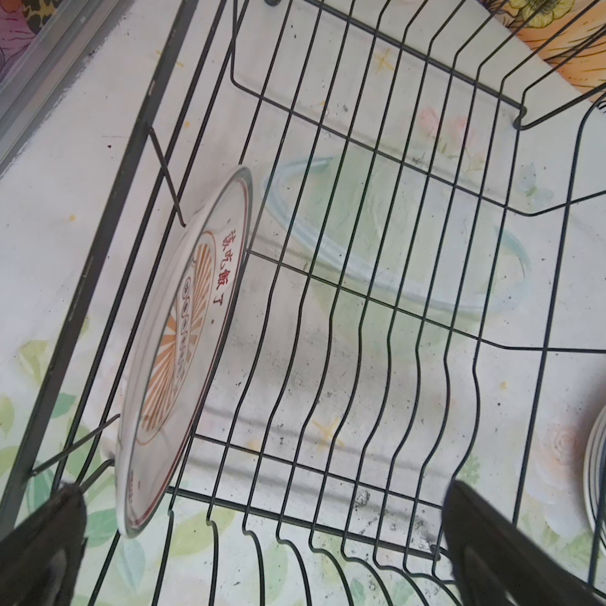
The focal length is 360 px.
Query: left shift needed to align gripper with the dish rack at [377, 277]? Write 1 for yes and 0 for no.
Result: 0
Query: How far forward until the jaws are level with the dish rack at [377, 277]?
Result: Estimated 229 mm.
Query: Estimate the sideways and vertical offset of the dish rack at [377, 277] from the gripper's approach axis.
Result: Move 101 mm to the right and 39 mm down.
